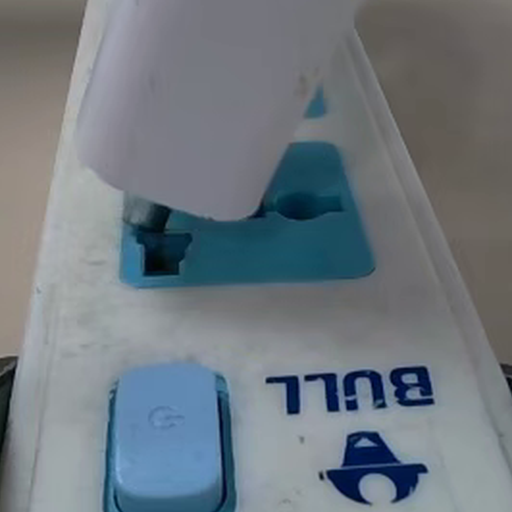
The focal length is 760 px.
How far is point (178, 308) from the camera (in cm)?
8.9
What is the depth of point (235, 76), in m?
0.07
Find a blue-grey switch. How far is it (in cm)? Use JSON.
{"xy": [168, 410], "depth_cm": 7.6}
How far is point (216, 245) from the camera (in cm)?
9.5
